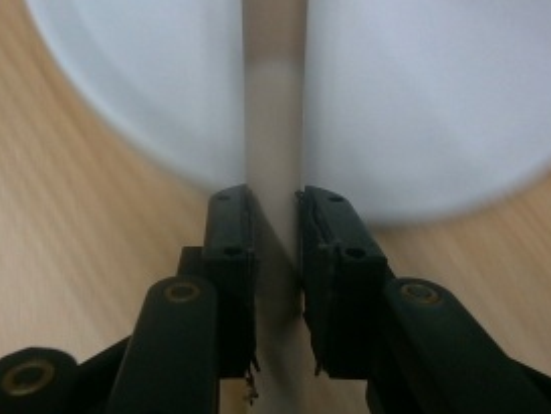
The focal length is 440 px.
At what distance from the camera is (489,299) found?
0.14 metres

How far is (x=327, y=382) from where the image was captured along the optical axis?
10.7 cm

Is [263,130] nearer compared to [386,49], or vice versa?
[263,130]

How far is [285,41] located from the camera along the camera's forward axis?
110 mm

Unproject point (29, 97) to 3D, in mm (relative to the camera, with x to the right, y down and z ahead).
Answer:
(-74, -33, 125)

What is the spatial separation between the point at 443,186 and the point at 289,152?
0.178ft

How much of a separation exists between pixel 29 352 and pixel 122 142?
8.0 centimetres

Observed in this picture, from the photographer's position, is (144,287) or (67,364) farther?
(144,287)

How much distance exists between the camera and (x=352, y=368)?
81mm

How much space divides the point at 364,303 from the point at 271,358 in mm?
28

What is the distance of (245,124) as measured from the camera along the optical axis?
0.381ft

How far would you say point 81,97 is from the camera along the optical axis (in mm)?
128

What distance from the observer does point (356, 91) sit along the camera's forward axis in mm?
137

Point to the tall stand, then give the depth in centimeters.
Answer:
[459, 85], 14.4 centimeters

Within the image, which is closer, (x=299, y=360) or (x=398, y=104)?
(x=299, y=360)

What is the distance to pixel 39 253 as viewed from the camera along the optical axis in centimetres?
11.5

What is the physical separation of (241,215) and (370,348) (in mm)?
34

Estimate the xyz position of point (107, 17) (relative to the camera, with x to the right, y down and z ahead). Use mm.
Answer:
(-50, -57, 126)
